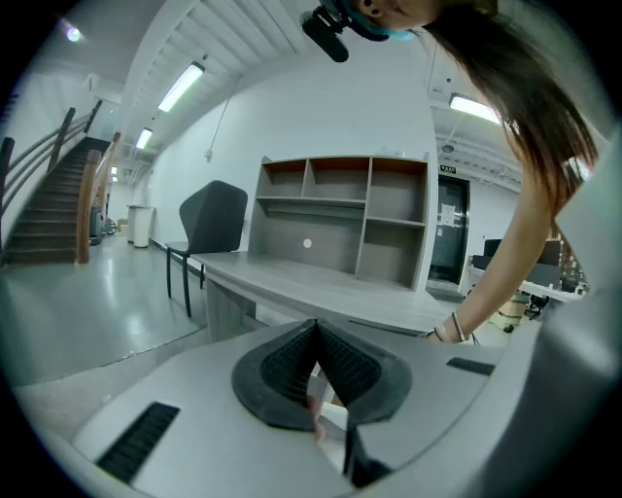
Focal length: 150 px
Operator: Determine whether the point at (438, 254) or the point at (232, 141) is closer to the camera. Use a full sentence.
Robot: Between the point at (438, 254) and the point at (232, 141), the one closer to the camera is the point at (232, 141).
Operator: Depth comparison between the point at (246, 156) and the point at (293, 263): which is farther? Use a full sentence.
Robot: Of the point at (246, 156) and the point at (293, 263), the one sitting further away is the point at (246, 156).
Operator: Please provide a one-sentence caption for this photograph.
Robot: A fisheye view shows a gripper in front of a desk with shelves, in a white-walled interior where a long-haired person leans in from the side.
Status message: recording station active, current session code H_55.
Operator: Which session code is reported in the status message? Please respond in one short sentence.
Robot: The reported session code is H_55.
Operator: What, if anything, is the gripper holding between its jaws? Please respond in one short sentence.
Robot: The gripper does not appear to be holding any object between its jaws.
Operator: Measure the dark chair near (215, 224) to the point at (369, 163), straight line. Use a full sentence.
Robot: The vector from the dark chair near (215, 224) to the point at (369, 163) has a length of 32.5 in.
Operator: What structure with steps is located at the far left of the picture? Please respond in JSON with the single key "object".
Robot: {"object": "staircase"}
